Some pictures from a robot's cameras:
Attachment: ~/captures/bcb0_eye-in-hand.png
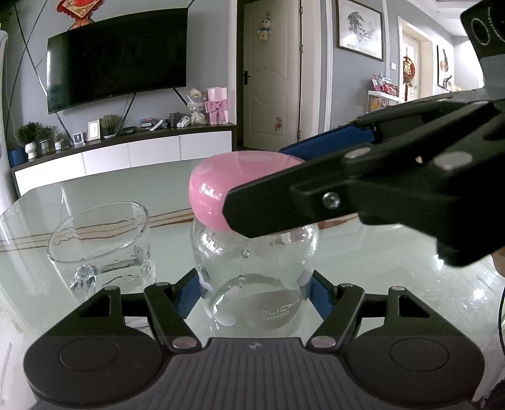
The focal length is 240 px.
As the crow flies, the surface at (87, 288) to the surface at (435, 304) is 28.6 centimetres.
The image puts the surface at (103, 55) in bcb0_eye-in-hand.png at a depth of 108.5 centimetres.
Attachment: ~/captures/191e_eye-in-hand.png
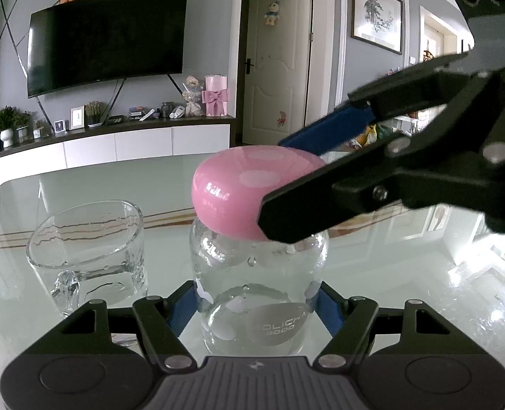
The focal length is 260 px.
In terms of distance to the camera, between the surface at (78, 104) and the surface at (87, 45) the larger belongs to the surface at (78, 104).
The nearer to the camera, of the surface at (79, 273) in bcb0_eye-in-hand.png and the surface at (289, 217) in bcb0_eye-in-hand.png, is the surface at (289, 217) in bcb0_eye-in-hand.png.
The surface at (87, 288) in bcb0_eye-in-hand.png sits 11.6 centimetres from the camera.
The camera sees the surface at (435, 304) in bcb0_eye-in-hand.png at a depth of 16.7 centimetres.
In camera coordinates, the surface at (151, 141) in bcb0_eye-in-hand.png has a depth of 131.3 centimetres.
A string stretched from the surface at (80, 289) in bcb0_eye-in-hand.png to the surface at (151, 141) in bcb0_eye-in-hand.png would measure 140.8 centimetres.
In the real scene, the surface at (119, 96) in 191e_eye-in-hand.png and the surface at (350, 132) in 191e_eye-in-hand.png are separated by 186.4 centimetres, point to point.
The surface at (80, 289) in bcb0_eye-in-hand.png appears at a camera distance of 11.4 centimetres.
